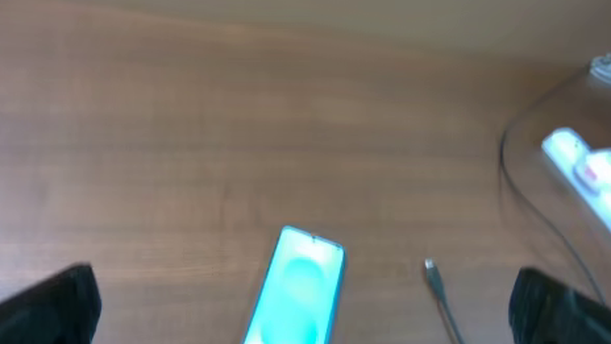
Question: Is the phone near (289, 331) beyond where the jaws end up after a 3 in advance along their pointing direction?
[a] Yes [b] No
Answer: a

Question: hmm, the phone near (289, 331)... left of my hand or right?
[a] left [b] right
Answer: a

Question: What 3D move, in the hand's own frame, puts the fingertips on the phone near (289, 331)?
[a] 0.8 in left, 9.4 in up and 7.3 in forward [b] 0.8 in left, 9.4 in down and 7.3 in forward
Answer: b

